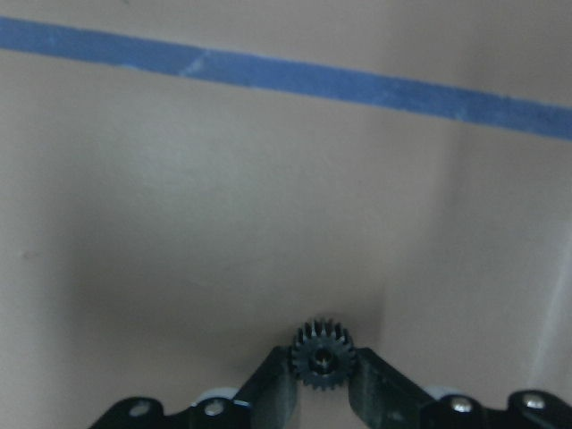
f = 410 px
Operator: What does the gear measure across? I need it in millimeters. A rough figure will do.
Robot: 22 millimetres
